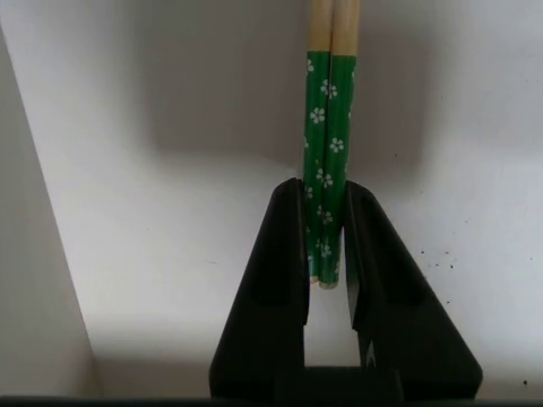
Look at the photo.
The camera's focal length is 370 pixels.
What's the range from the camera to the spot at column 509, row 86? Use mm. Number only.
126
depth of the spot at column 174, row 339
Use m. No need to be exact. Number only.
0.19
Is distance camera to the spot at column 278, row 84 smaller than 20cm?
Yep
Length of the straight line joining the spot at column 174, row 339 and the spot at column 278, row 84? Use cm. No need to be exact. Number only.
14
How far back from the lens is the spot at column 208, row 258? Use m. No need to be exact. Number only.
0.17
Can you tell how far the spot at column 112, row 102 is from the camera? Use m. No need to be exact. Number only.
0.14
